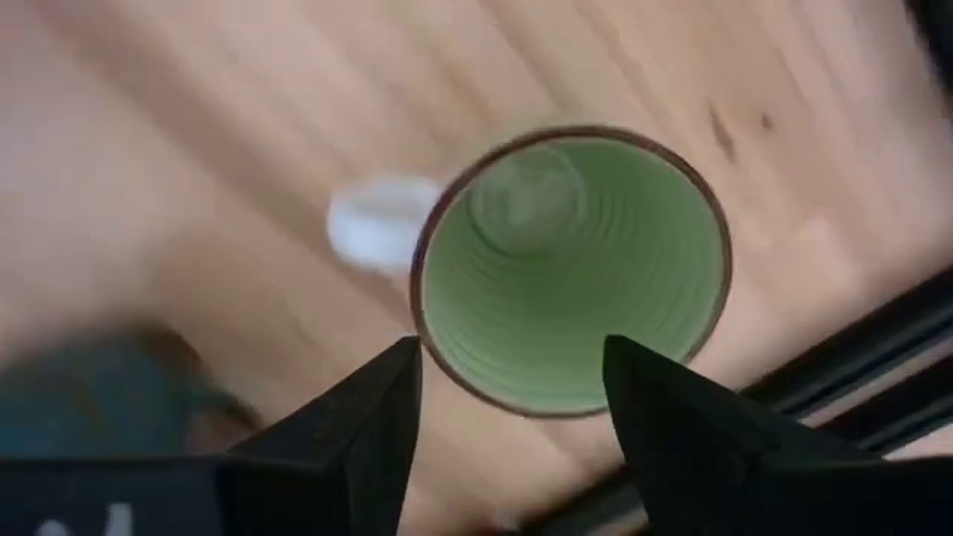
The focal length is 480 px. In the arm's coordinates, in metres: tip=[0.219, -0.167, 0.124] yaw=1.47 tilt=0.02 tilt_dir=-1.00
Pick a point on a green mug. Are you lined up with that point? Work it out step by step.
Green mug: pixel (551, 243)
Going straight down, the gripper lands at: (502, 220)
Offset right in the image: about 0.022 m
Offset up in the image: about -0.009 m
Image right, in the arm's axes = (cos(yaw), sin(yaw)) = (cos(1.47), sin(1.47)) = (0.101, 0.995)
Image up, in the arm's axes = (-sin(yaw), cos(yaw)) = (-0.995, 0.101)
Move = offset right * image right + offset up * image up = 0.022 * (0.101, 0.995) + (-0.009) * (-0.995, 0.101) = (0.011, 0.021) m
Goal = tip + move = (0.219, -0.167) + (0.011, 0.021) = (0.230, -0.146) m
Length of the move = sqrt(0.011^2 + 0.021^2) = 0.024 m
Lined up (within 0.02 m)? 0.024 >= 0.02, so no
